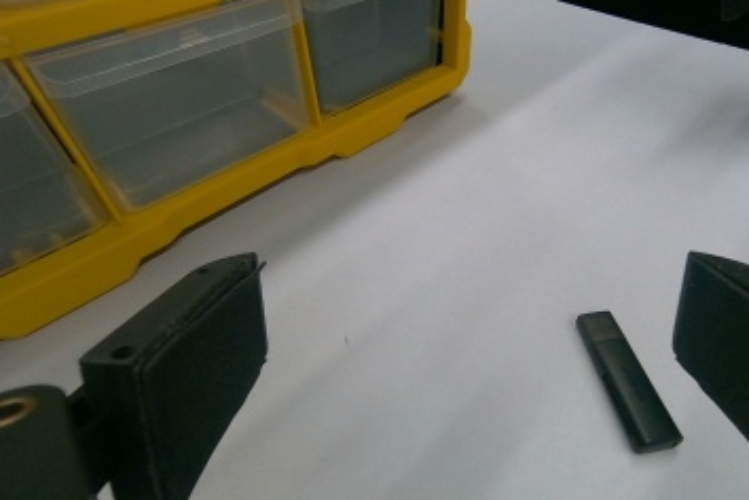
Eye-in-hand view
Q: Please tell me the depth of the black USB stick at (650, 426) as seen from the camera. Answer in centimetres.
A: ~17.0 centimetres
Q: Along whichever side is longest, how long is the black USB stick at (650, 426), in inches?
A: ~2.4 inches
